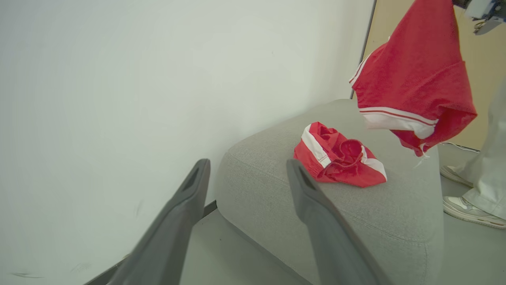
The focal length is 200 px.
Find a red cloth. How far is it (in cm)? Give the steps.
Location: (336, 158)
Edges: (299, 142), (382, 182)
Apparent size = √((382 - 299)² + (182 - 142)²) = 92 px
Physical size ≈ 18.9 cm
Distance = focal length × physical size / apparent size = 200 × 18.9 / 92 = 41.1 cm
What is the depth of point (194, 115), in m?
0.57
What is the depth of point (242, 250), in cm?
64.3
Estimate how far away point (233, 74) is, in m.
0.63
